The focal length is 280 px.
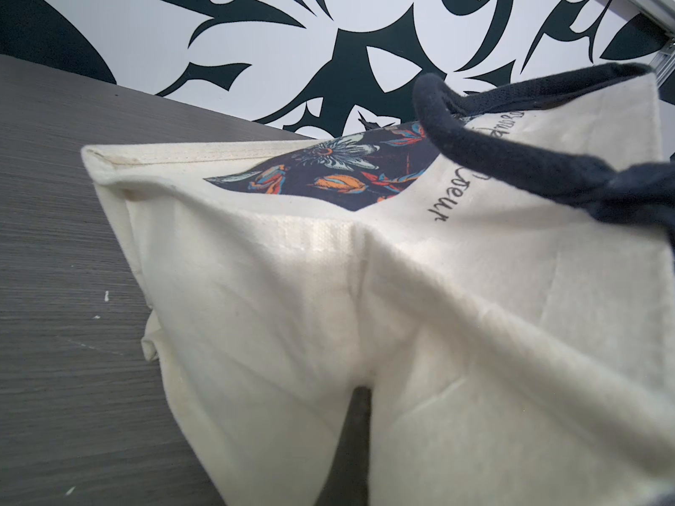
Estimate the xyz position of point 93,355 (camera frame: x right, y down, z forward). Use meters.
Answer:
(-0.162, 0.064, 0.212)

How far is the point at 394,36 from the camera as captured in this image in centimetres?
49.0

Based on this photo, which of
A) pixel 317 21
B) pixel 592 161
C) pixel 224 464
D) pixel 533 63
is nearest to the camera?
pixel 592 161

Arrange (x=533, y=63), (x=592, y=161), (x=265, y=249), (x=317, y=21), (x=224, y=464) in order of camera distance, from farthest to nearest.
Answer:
(x=533, y=63) > (x=317, y=21) > (x=224, y=464) > (x=265, y=249) > (x=592, y=161)

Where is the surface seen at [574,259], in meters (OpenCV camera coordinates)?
(0.055, 0.002, 0.060)

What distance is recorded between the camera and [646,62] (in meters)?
0.56

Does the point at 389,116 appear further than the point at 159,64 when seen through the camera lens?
Yes

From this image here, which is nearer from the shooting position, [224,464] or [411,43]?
[224,464]

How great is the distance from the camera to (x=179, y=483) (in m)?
0.18

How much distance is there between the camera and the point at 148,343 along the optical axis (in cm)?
21.8

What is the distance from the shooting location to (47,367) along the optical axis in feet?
0.66

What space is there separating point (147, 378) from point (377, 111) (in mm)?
548

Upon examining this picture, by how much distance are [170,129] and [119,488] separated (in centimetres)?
40.9

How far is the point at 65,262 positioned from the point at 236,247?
23.5 centimetres

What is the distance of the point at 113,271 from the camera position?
0.26 metres

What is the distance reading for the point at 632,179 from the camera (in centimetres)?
5.6

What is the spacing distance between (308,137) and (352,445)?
1.841 feet

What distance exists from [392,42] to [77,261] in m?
0.54

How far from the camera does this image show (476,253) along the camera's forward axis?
7.6cm

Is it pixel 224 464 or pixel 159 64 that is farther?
pixel 159 64

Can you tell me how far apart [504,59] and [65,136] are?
0.72m

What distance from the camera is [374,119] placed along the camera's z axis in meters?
0.58

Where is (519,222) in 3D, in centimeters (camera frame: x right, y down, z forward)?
(5.4, -0.9, 7.8)
